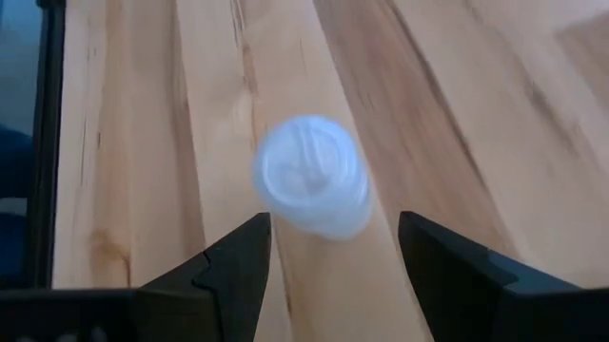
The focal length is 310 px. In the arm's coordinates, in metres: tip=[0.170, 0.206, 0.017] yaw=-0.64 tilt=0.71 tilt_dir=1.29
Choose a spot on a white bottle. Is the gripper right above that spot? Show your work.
White bottle: at (311, 181)
Going straight down, the gripper lands at: (340, 223)
Offset right in the picture ≈ -0.002 m
Offset up in the picture ≈ 0.008 m
Picture right, in the arm's axes = (cos(yaw), sin(yaw)) = (cos(-0.64), sin(-0.64)) = (0.802, -0.597)
Picture up, in the arm's axes = (-sin(yaw), cos(yaw)) = (0.597, 0.802)
Move = offset right * picture right + offset up * picture up = -0.002 * (0.802, -0.597) + 0.008 * (0.597, 0.802) = (0.003, 0.008) m
Target = tip + move = (0.170, 0.206) + (0.003, 0.008) = (0.173, 0.214) m
Length of the move = sqrt(0.003^2 + 0.008^2) = 0.009 m
Lined up (within 0.02 m)? 0.009 < 0.02, so yes
